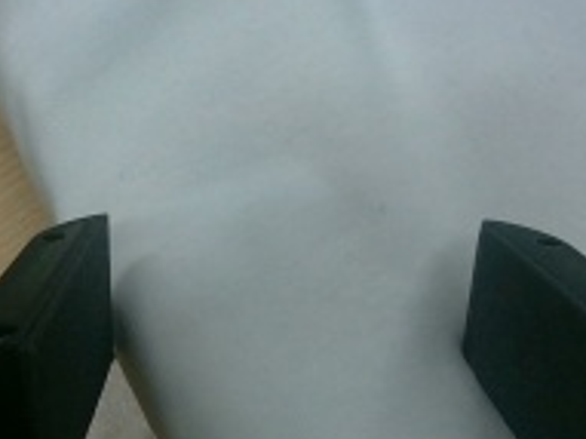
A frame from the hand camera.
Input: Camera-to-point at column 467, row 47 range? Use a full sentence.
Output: In this image, the depth of the point at column 467, row 47 is roughly 11.0 centimeters.
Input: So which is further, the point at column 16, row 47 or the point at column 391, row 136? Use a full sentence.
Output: From the camera's viewpoint, the farther of the point at column 16, row 47 and the point at column 391, row 136 is the point at column 16, row 47.
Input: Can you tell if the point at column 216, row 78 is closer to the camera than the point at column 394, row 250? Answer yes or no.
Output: no
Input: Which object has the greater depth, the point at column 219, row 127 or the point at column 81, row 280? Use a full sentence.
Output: Between the point at column 81, row 280 and the point at column 219, row 127, the one that lies farther from the camera is the point at column 219, row 127.
